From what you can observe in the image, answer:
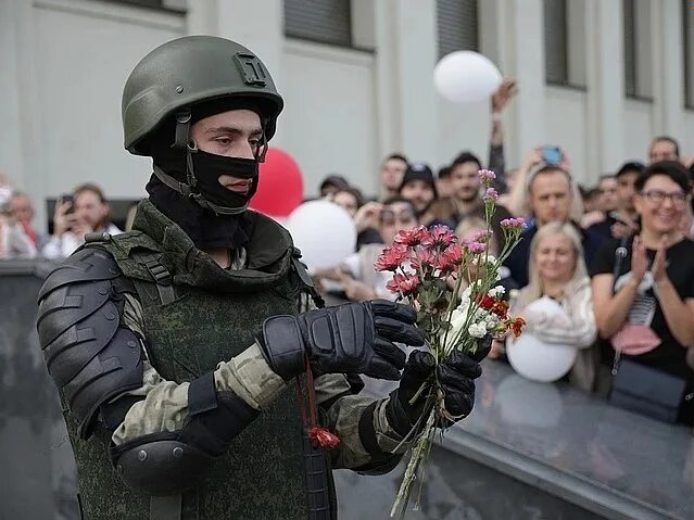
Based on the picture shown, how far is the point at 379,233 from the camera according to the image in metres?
5.46

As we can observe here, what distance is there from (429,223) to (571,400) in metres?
1.77

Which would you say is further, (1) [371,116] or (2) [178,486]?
(1) [371,116]

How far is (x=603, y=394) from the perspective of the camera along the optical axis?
4343mm

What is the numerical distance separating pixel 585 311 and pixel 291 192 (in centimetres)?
191

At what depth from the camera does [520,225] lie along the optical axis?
1.85 meters

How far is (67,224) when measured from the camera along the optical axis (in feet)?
20.6

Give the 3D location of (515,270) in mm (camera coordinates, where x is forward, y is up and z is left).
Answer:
(4765, -53, -826)

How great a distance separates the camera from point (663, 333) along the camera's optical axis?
4.03 meters

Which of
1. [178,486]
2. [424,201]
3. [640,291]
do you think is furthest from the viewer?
[424,201]

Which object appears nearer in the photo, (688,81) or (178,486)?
(178,486)

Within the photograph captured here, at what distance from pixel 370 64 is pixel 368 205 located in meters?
6.74

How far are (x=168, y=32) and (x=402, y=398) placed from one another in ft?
27.5

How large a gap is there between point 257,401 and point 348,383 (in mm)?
504

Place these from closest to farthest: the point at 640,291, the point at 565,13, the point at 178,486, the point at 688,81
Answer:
the point at 178,486 < the point at 640,291 < the point at 565,13 < the point at 688,81

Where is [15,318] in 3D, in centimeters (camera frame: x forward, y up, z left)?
(454, -27, 155)

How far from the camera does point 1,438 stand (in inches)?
182

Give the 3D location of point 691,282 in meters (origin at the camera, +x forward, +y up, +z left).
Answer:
(3.98, -0.09, -1.41)

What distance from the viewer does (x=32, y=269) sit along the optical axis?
176 inches

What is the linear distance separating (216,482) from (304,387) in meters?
0.27

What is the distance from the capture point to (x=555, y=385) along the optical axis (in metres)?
4.39

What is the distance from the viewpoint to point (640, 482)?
135 inches
